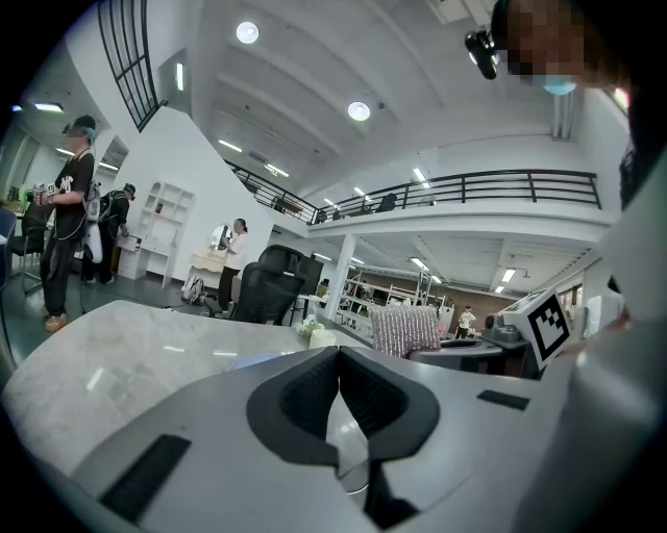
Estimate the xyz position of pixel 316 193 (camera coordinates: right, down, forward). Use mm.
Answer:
(-752, -2773, 5302)

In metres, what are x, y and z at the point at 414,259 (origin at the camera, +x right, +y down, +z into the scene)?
(2.399, -0.317, 4.608)

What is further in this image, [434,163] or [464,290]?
[464,290]

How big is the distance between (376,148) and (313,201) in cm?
297.9

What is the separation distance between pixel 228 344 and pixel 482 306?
677.6cm

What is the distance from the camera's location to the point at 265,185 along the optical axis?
454.4cm

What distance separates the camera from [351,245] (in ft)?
13.301

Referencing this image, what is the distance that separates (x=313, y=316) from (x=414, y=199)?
3.538 metres

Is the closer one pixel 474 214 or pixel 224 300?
pixel 474 214

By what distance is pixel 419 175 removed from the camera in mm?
3435

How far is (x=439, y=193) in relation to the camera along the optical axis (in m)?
2.734

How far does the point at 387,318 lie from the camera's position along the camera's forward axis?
0.182 meters

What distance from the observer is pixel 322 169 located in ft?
16.883

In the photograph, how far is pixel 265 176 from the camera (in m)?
4.698

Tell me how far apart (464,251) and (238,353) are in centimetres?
471.6

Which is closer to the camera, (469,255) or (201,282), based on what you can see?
(201,282)

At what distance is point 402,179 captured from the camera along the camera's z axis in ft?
12.467

